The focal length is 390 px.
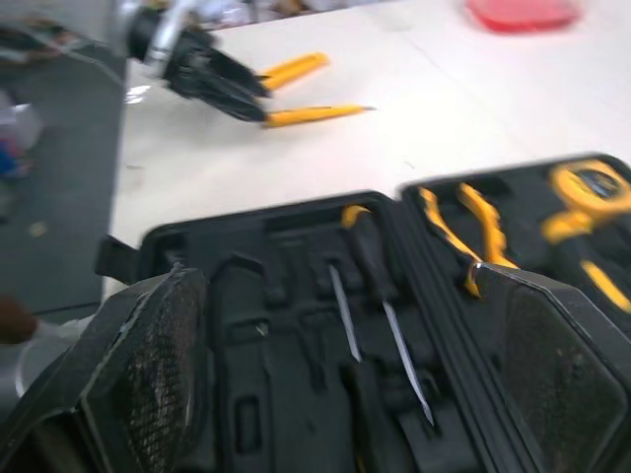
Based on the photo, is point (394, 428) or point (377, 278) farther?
point (377, 278)

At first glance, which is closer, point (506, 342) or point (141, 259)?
point (506, 342)

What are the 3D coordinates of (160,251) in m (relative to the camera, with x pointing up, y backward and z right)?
(-0.009, -0.276, -0.111)

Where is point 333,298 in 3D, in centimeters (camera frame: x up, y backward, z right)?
(-3.8, -25.5, 1.2)

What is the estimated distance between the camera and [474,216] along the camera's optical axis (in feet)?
0.933

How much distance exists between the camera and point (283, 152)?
0.387 metres

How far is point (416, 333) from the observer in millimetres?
230

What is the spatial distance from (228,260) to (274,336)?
67 mm

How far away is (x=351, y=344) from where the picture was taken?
0.230 m

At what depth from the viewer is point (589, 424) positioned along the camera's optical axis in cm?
6.0

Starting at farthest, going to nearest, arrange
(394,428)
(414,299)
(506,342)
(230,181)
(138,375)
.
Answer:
(230,181) → (414,299) → (394,428) → (506,342) → (138,375)

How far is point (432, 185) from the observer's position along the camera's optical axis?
11.60 inches

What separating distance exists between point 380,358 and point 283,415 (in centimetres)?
6.2

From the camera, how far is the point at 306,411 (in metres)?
0.206

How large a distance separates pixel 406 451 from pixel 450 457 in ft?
0.070

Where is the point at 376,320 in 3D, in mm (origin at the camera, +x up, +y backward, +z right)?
(-50, -240, 37)

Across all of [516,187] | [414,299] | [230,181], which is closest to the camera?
[414,299]

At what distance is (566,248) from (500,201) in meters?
0.056

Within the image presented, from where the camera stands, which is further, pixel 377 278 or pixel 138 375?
pixel 377 278

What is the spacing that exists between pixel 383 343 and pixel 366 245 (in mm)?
69

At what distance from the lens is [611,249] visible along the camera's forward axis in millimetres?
259

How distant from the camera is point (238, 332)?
24.4 cm

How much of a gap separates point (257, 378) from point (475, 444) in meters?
0.119
